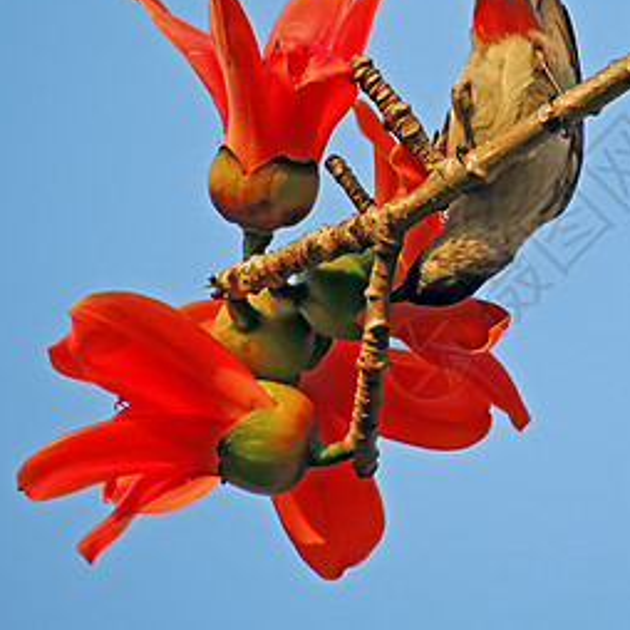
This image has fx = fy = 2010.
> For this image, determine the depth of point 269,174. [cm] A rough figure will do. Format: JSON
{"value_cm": 71}
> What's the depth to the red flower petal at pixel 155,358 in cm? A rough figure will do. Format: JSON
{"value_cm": 68}
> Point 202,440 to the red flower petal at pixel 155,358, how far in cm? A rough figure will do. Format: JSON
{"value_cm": 3}
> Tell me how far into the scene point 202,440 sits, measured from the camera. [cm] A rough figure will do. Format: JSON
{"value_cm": 69}
